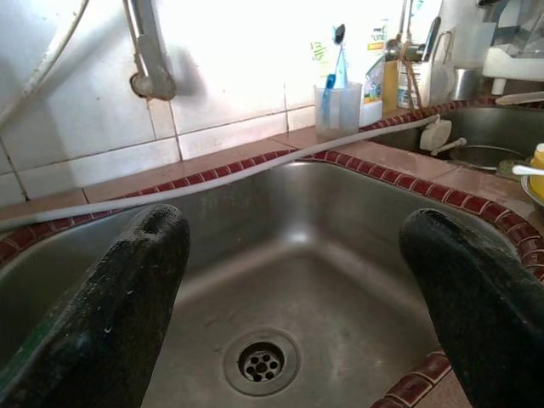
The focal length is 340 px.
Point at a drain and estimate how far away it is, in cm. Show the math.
Pixel: (261, 360)
Endpoints: (224, 362), (297, 362)
Apparent size = 297 - 224 = 73 px
Real size ≈ 8.1 cm
Depth = focal length * real size / apparent size = 340 * 8.1 / 73 = 37.7 cm
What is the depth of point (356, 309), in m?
0.43
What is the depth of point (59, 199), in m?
0.40
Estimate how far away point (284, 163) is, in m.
0.47
